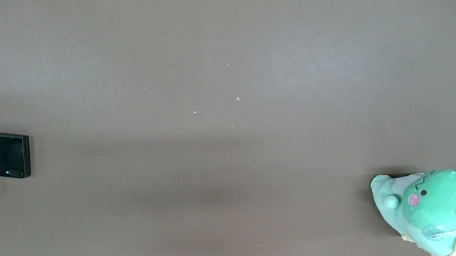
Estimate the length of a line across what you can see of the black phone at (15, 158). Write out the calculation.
Physical size ≈ 8.5 cm
Endpoints: (15, 134), (15, 177)
Size in pixels = 177 - 134 = 43 px
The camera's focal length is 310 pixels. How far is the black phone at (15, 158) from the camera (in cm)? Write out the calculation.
Depth = focal length · physical size / size in pixels = 310 · 8.5 / 43 = 61.3 cm
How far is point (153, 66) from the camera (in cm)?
53.7
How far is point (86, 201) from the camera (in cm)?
60.3
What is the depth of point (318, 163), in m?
0.565
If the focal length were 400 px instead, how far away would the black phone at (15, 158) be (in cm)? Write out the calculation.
Depth = focal length · physical size / size in pixels = 400 · 8.5 / 43 = 79.1 cm
